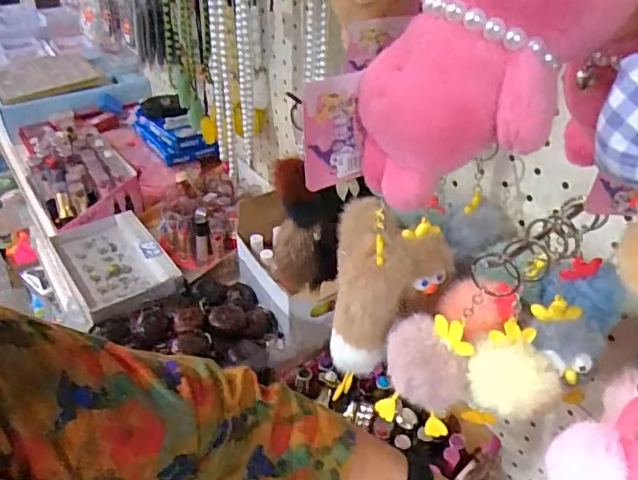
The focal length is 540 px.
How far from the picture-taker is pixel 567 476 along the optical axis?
291 millimetres

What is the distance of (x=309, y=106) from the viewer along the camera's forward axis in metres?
0.224

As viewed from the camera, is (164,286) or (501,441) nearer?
(501,441)

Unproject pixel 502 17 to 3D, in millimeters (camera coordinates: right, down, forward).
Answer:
(61, -74, 180)

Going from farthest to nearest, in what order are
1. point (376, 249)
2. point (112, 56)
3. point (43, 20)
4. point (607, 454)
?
point (43, 20) > point (112, 56) > point (376, 249) > point (607, 454)

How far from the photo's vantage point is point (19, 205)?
4.266 feet

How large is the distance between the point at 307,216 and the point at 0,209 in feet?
3.705

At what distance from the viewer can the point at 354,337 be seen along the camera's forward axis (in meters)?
0.396

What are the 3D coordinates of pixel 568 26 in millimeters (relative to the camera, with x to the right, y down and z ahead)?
(82, -70, 177)

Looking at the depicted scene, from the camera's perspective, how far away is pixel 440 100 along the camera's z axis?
0.627 ft

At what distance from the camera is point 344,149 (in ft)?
0.808

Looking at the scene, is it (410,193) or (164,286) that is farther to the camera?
(164,286)

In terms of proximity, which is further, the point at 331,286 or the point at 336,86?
the point at 331,286

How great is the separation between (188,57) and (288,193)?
34.9 cm

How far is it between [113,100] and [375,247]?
863 mm

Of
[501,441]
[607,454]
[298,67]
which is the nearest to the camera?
[607,454]

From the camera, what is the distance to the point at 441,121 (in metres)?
0.194

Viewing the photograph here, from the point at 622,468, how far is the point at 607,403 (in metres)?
0.053

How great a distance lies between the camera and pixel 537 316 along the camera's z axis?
1.193 feet

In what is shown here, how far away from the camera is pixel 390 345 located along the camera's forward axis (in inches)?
14.38

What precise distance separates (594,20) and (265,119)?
0.590 metres

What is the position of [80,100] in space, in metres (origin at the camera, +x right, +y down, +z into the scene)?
(-0.460, -0.269, 1.042)

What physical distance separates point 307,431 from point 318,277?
192 millimetres
